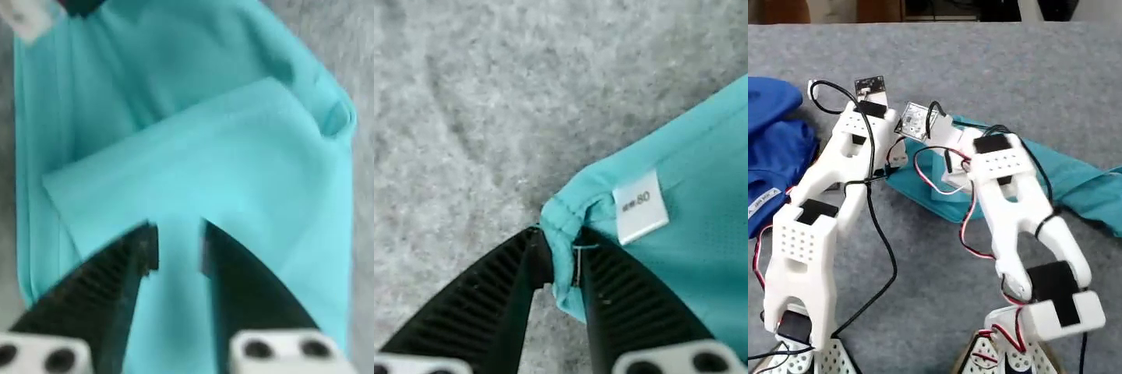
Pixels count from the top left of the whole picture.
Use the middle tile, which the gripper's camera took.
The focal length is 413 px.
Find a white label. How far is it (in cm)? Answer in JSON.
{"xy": [641, 205], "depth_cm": 11.1}
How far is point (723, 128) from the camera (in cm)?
10.6
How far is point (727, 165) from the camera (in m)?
0.112
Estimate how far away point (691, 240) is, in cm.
12.2
